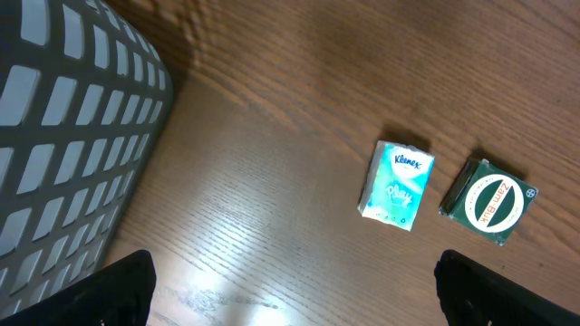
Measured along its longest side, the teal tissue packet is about 7.5 cm.
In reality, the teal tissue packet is 5.2 cm wide.
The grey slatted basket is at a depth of 15.4 cm.
